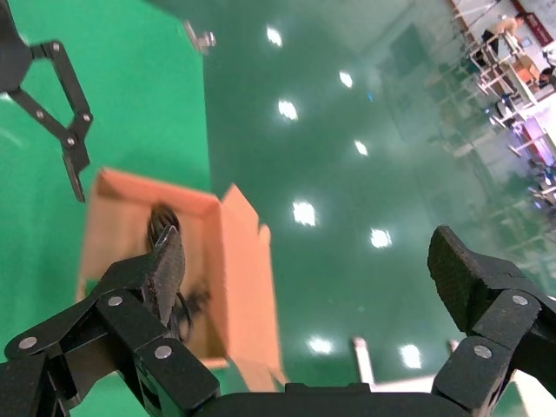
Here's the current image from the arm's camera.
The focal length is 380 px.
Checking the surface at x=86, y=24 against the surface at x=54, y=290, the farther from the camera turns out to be the surface at x=86, y=24.
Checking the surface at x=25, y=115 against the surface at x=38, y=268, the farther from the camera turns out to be the surface at x=25, y=115.
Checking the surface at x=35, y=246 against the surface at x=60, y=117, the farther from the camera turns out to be the surface at x=60, y=117.
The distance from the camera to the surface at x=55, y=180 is 492 millimeters.
